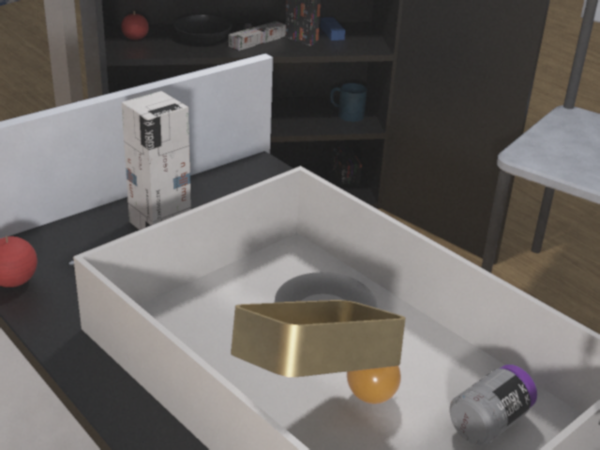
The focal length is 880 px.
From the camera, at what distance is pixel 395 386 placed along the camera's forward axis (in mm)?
1072

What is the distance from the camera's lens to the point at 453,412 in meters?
1.048

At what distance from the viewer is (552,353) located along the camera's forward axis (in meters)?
1.107

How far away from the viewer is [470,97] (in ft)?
7.691

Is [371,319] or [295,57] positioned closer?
[371,319]

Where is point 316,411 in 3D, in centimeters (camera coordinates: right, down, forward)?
(2.0, 23.0, 108.6)

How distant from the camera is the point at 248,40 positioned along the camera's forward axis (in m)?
2.449

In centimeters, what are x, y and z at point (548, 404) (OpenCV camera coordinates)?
(31.6, 22.8, 111.4)

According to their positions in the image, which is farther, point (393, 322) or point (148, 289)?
point (148, 289)

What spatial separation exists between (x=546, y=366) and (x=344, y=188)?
1708 mm

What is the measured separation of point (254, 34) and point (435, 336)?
57.02 inches

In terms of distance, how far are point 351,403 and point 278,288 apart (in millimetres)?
255

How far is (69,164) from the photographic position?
140.2 cm

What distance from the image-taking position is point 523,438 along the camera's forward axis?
106.3cm

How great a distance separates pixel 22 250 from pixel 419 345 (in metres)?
0.575

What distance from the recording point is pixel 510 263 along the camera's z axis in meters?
2.510

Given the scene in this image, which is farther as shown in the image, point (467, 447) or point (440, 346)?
point (440, 346)
